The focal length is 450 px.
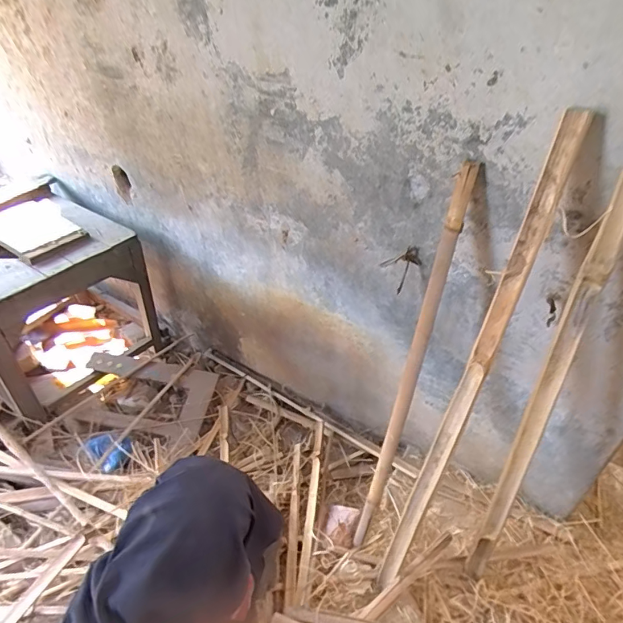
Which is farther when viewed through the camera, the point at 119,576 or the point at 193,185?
the point at 193,185

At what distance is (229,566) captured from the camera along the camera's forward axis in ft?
1.511

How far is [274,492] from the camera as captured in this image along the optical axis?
3.371ft

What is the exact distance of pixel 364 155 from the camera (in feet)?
2.485

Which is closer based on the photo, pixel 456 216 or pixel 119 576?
pixel 119 576

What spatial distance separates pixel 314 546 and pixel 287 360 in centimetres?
47.2

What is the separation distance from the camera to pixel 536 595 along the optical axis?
84.9 centimetres

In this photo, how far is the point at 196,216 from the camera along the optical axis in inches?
42.79

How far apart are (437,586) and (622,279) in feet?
2.111

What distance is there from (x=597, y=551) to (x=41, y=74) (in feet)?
5.537

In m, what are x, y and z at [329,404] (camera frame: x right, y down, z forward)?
(0.049, 0.251, 1.219)

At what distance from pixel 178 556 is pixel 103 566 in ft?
0.275

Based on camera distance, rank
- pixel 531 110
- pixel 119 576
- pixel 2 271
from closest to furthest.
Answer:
1. pixel 119 576
2. pixel 531 110
3. pixel 2 271

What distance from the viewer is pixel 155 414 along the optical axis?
123.1cm

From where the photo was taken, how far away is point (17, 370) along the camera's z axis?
108.2cm

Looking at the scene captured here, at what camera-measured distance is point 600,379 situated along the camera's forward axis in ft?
2.446

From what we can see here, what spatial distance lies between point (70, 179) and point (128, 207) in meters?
0.236

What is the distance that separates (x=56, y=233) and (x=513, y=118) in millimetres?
1054

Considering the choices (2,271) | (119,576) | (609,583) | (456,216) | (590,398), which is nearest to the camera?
(119,576)

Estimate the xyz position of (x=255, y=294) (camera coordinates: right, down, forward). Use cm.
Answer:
(-14.1, -4.3, 113.8)

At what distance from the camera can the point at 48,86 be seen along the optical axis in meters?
1.179

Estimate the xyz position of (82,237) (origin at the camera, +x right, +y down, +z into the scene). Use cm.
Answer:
(-57.5, -18.7, 112.8)

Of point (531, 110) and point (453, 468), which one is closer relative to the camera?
point (531, 110)
